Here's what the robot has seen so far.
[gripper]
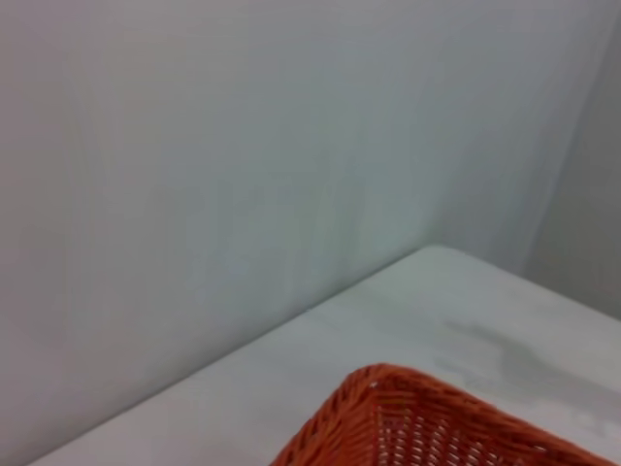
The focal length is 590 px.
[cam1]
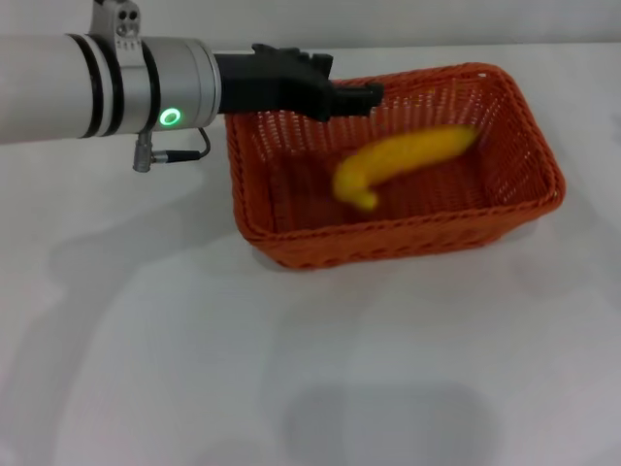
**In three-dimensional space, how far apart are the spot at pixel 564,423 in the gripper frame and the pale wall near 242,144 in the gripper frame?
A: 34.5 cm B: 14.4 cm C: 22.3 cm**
A: 34.5 cm

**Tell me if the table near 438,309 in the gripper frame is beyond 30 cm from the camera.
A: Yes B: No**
A: Yes

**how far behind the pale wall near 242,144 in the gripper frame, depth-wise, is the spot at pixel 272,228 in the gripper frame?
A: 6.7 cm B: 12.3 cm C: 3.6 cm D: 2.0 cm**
A: 6.7 cm

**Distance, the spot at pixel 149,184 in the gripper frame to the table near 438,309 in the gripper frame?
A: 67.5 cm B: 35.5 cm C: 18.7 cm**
B: 35.5 cm

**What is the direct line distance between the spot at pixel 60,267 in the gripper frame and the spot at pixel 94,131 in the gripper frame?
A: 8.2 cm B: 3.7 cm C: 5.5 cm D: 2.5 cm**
A: 8.2 cm

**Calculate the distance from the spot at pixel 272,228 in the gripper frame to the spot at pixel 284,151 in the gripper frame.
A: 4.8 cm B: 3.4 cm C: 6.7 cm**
C: 6.7 cm

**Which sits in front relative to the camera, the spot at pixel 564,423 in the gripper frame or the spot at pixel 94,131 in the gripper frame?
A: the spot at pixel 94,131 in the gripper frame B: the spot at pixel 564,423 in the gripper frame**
A: the spot at pixel 94,131 in the gripper frame

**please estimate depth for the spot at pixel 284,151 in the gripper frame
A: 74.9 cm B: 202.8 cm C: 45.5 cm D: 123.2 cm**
C: 45.5 cm

